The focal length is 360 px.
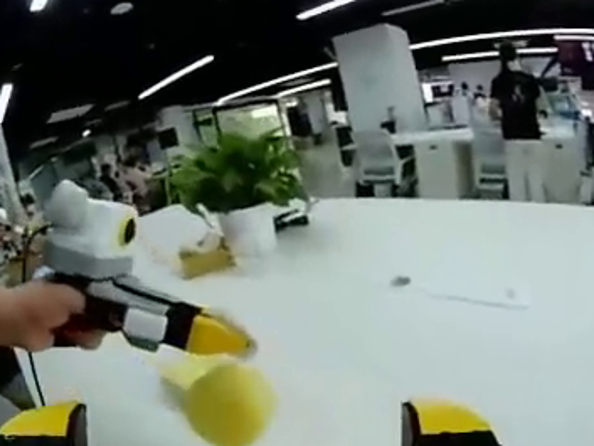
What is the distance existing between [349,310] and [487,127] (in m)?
2.938

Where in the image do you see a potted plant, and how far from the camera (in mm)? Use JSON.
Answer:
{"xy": [239, 191], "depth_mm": 875}

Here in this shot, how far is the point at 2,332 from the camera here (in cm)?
20.8

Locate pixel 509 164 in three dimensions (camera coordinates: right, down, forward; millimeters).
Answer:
(1738, -503, 2500)

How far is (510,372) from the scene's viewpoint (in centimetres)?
35.3

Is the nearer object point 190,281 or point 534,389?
point 534,389

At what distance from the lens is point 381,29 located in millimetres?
5089

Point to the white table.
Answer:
(578,359)

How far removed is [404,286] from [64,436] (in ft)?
2.021

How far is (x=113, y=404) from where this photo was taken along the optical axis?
0.408 meters

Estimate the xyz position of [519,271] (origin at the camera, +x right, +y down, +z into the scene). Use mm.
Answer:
(427, 81, 577)

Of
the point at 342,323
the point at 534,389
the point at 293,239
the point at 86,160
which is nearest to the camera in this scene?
the point at 534,389

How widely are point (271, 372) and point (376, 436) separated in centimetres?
18.5

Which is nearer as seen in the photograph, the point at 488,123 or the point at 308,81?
the point at 488,123

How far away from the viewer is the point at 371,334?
0.504 meters

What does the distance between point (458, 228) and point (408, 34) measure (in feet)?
19.459

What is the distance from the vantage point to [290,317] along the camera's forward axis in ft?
1.951

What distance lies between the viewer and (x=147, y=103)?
515.7 centimetres

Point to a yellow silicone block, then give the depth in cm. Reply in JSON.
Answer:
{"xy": [228, 401], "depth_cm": 26.0}

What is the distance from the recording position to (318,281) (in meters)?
0.712
